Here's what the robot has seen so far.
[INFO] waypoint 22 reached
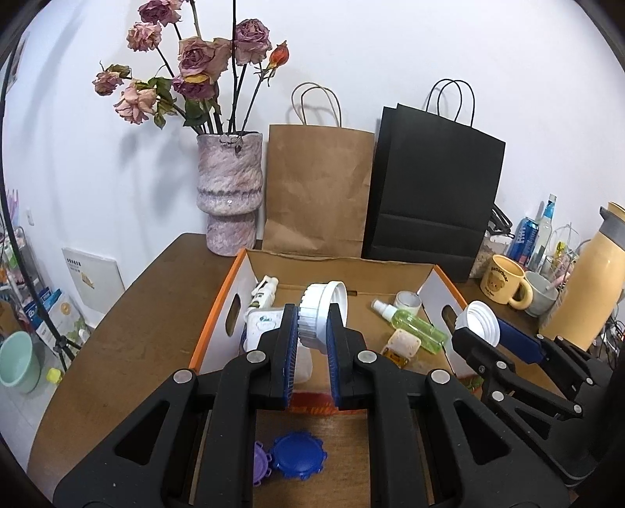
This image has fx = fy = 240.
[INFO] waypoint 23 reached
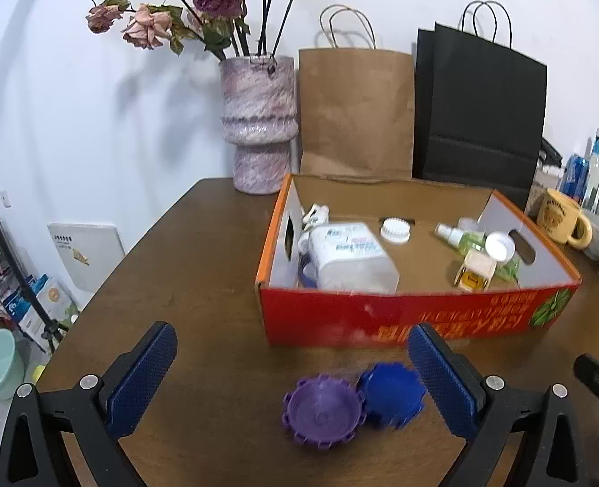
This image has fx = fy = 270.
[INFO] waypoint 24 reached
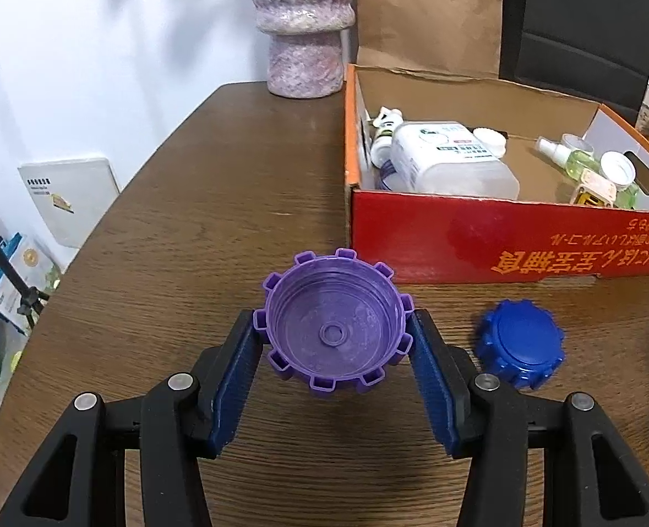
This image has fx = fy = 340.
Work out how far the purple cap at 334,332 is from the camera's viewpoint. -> 118 millimeters
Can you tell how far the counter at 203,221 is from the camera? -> 246 millimeters
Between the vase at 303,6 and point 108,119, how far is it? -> 502 millimeters
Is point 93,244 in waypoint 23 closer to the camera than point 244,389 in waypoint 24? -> no
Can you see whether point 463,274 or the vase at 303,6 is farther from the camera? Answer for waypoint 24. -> the vase at 303,6
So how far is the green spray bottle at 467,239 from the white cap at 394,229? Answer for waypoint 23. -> 99 millimeters
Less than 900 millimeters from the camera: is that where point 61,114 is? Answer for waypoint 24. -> yes
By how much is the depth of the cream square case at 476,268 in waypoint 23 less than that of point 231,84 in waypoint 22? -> 151 millimeters
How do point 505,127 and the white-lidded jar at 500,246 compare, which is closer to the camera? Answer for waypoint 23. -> the white-lidded jar at 500,246
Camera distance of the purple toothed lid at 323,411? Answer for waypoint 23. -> 154 millimeters
